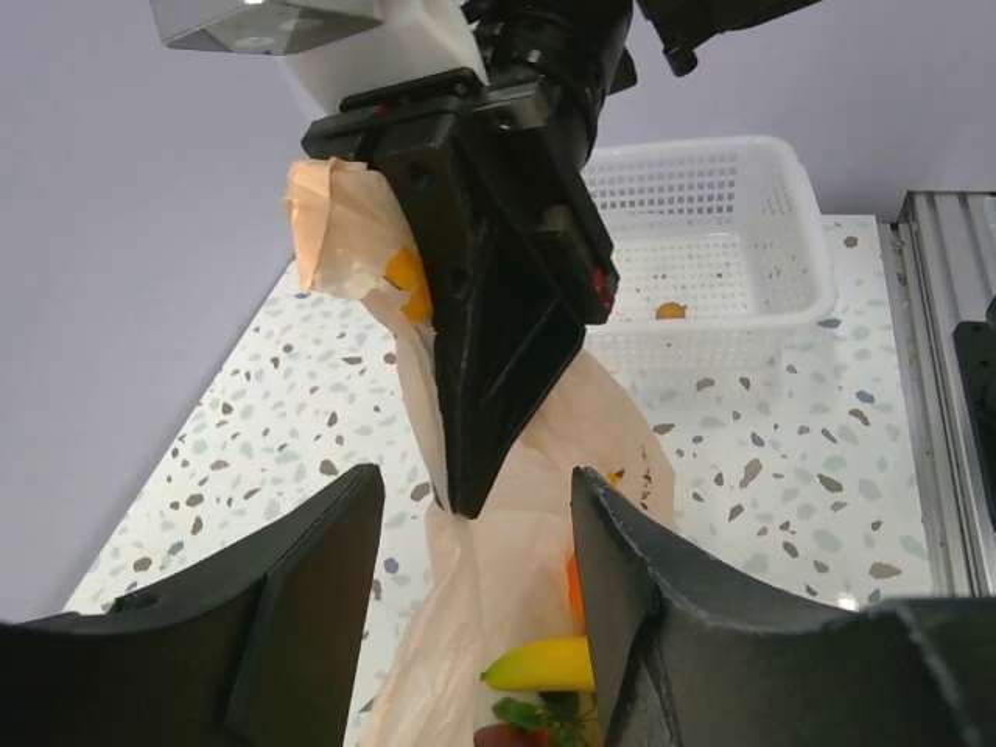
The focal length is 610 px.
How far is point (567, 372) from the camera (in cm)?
25.0
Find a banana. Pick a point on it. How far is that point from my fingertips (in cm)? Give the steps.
Where the fingertips would meet: pixel (474, 478), depth ~ 14.8 cm
Banana: pixel (554, 665), depth ~ 37.7 cm
Ahead = object depth - fingertip depth = 37.7 - 14.8 = 22.9 cm
Right of the fingertips ~ 3.7 cm
Down from the fingertips ~ 15.5 cm
Total distance = sqrt(ahead**2 + right**2 + down**2) = sqrt(22.9**2 + 3.7**2 + 15.5**2) = 27.9 cm
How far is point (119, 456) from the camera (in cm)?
59.7
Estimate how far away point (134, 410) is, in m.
0.61
